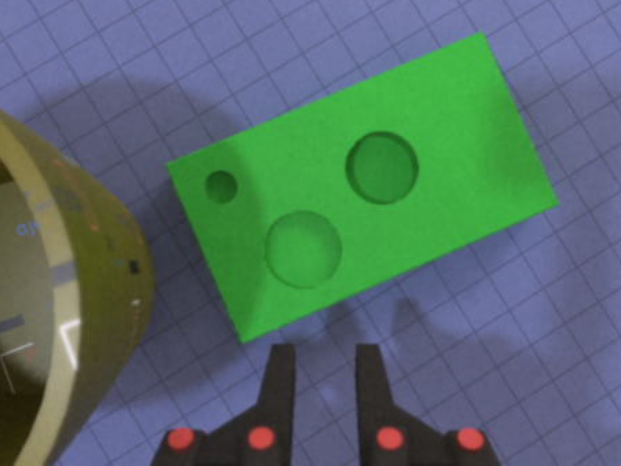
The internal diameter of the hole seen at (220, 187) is 1 centimetre.
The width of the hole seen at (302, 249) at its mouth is 2 centimetres.
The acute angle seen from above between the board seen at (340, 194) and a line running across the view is 23°.
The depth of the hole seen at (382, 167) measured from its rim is 1 centimetre.
